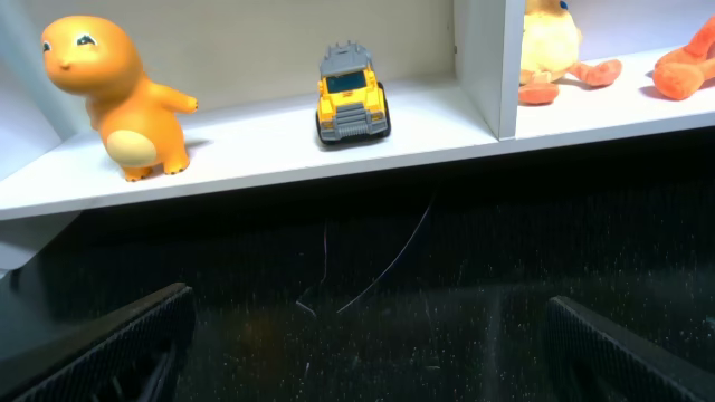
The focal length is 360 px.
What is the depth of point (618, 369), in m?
0.07
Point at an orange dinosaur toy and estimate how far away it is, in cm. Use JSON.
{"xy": [113, 94], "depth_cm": 29.4}
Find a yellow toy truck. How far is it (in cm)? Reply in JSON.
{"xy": [352, 94], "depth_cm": 30.8}
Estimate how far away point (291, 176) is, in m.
0.31
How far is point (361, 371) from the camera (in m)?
0.24
